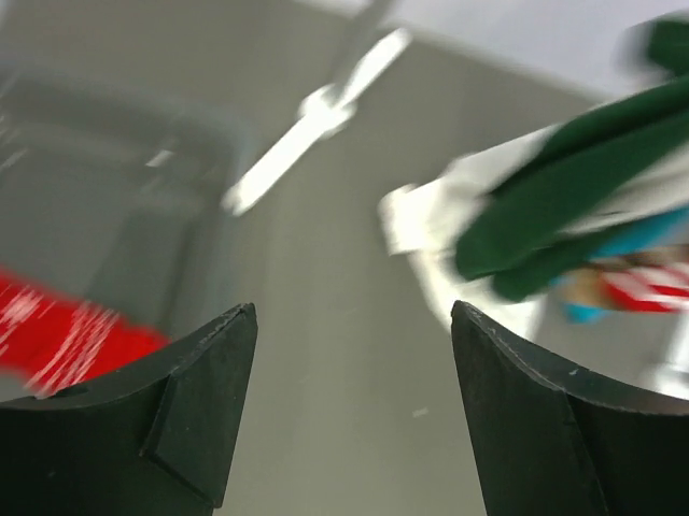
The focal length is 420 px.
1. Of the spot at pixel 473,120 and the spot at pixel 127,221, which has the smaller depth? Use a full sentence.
In this photo, of the spot at pixel 473,120 and the spot at pixel 127,221, the one closer to the camera is the spot at pixel 127,221.
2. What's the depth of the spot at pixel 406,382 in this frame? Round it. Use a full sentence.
The camera is separated from the spot at pixel 406,382 by 49 centimeters.
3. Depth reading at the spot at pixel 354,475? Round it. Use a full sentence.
In camera coordinates, the spot at pixel 354,475 has a depth of 45 centimeters.
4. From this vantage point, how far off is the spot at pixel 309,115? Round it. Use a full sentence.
From where the picture was taken, the spot at pixel 309,115 is about 55 centimeters away.
